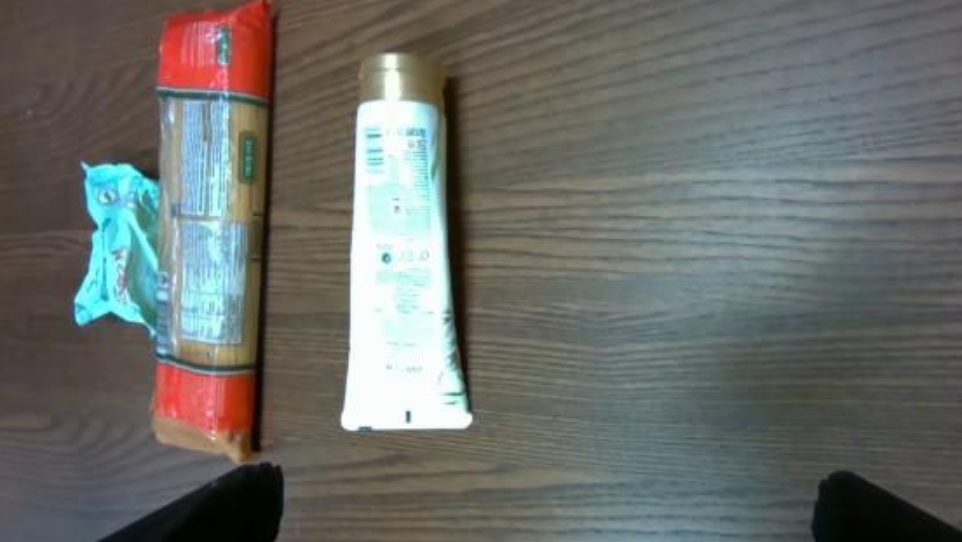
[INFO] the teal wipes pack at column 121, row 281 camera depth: 40cm
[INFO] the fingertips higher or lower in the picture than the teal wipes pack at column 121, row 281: Lower
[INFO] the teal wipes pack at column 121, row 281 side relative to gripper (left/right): Left
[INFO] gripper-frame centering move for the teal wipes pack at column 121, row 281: 31cm to the left, 9cm down
